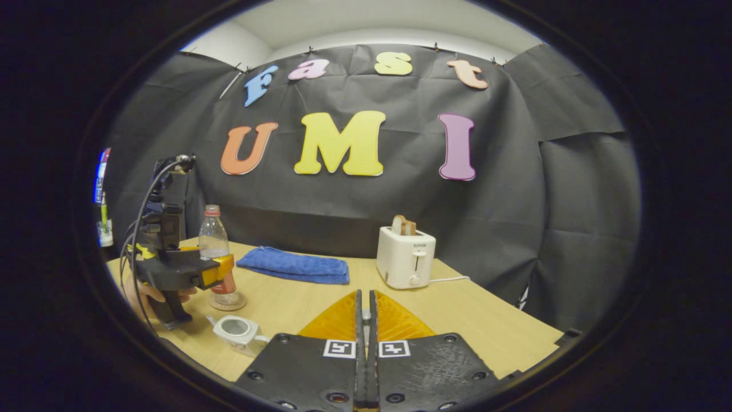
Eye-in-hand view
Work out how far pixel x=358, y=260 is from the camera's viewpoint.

77.3 cm

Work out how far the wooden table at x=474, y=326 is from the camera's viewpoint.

28.3 cm

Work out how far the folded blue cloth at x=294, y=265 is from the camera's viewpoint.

58.1 cm

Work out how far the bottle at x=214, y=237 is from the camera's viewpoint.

25.3 cm

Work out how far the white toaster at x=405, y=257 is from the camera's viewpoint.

48.0 cm

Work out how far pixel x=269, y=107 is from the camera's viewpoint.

69.4 cm

